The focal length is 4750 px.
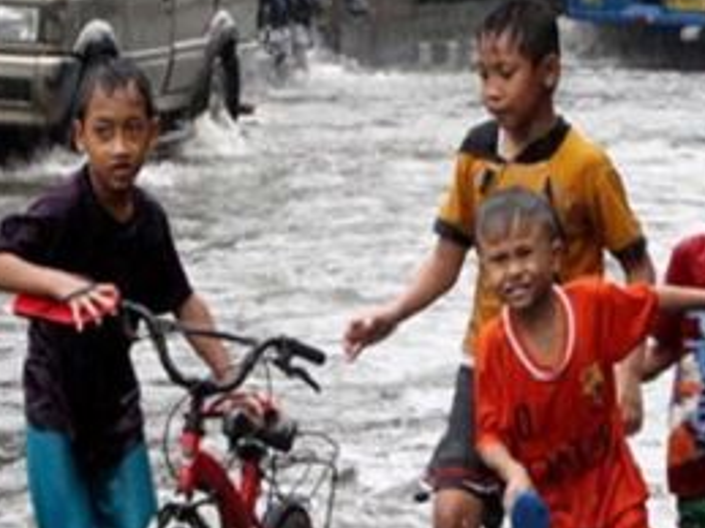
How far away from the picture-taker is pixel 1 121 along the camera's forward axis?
2191 centimetres

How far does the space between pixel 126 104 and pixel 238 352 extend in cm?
516

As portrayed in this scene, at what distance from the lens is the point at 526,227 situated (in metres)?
9.56

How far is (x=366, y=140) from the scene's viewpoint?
26.1 meters

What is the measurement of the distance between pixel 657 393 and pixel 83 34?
6.86 meters

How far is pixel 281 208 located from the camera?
21499 mm

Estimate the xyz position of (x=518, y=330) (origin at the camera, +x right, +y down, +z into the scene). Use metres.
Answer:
(0.34, 0.14, 9.70)

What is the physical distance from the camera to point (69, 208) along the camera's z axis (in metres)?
10.4

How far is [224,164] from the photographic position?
24.0 m

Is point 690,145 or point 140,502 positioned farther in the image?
point 690,145

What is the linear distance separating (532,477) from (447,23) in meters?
29.4

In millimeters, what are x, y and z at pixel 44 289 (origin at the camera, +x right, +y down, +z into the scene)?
(-651, 55, 10090)

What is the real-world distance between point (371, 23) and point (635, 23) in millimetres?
2031

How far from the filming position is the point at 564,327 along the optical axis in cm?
968

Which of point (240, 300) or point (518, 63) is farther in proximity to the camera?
point (240, 300)

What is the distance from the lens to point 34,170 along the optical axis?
75.1 feet

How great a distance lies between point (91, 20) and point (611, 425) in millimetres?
12582

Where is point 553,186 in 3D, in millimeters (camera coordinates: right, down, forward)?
(435, -168, 10266)

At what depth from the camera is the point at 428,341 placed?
16780 mm

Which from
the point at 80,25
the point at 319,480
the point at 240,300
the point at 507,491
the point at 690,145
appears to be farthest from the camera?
the point at 690,145

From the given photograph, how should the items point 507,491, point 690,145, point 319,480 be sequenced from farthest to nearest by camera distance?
point 690,145, point 319,480, point 507,491

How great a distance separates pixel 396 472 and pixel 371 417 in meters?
1.23

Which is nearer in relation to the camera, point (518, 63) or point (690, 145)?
point (518, 63)
